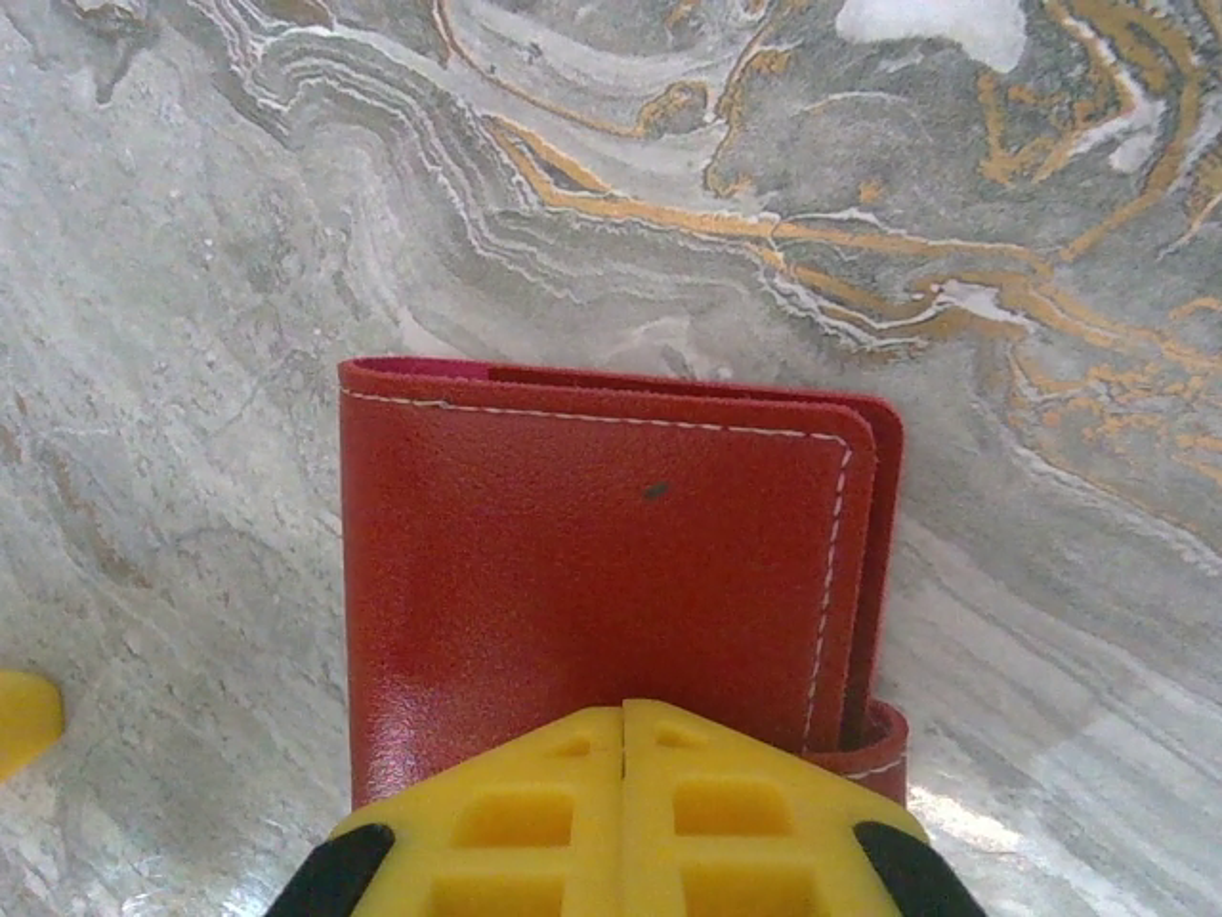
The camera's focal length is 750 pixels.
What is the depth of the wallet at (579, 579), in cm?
10.0
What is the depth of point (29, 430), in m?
0.149
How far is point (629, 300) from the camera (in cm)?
10.5
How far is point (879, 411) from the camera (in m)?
0.093
